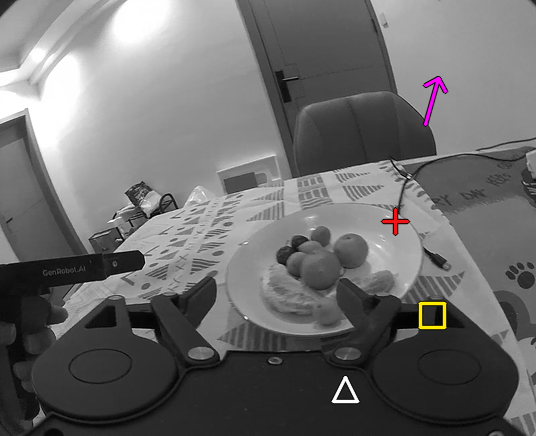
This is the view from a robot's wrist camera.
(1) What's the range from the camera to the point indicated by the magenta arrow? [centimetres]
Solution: 85.9
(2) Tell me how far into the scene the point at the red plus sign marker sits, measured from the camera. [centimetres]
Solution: 25.9
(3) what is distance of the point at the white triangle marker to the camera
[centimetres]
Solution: 4.4
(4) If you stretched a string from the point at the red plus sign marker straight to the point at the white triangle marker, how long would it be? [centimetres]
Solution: 25.0
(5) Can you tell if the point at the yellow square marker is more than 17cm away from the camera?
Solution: Nope.
